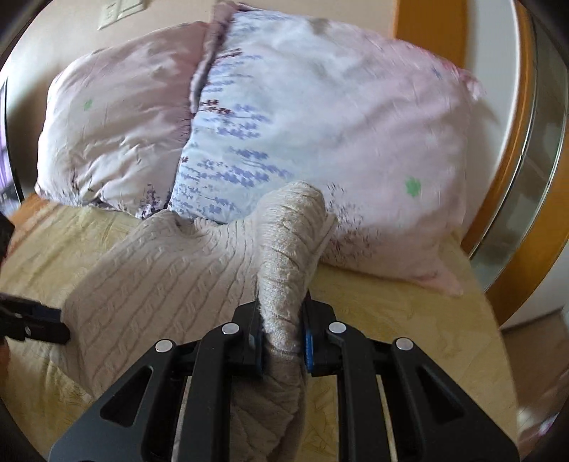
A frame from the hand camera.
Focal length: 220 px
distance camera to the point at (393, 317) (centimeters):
22.9
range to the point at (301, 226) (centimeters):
10.3
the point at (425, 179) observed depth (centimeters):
21.5
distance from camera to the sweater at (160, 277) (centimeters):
15.0
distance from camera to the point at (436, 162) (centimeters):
21.2
